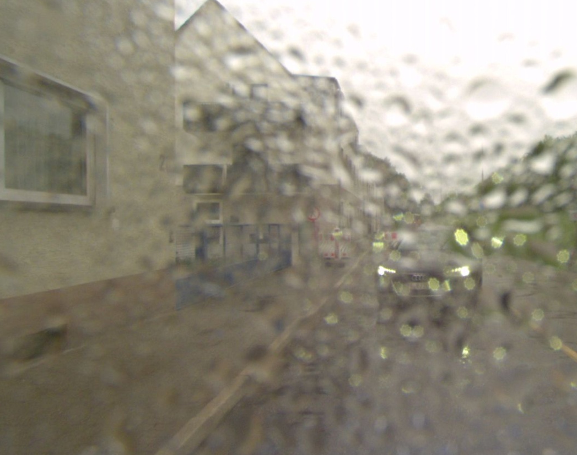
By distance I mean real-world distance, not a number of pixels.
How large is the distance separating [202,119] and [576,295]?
1924 cm

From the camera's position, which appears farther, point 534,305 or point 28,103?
point 534,305

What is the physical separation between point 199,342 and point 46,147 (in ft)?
10.1

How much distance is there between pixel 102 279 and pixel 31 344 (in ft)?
4.58

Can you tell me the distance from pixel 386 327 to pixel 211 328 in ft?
8.75

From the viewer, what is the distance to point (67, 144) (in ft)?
24.0

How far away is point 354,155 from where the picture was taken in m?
32.7

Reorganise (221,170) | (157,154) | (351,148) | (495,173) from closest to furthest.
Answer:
1. (157,154)
2. (221,170)
3. (351,148)
4. (495,173)

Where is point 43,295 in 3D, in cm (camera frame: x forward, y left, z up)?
(616, 243, -72)

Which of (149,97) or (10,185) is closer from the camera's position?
(10,185)

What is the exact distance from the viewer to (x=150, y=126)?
8.43 m

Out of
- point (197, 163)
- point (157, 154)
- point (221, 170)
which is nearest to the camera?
point (157, 154)

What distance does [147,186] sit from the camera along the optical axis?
27.4ft

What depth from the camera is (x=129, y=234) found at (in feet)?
25.6

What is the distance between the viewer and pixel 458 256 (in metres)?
9.11

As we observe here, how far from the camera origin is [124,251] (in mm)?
7684

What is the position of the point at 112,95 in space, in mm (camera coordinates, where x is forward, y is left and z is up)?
(7420, 2158, 1744)

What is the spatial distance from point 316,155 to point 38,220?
1970 centimetres

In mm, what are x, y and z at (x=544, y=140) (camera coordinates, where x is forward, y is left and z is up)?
(28937, -16314, 5551)

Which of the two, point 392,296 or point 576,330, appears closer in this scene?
point 576,330

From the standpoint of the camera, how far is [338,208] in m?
24.7

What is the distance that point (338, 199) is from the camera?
24.7m

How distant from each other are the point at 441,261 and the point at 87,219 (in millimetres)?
5031
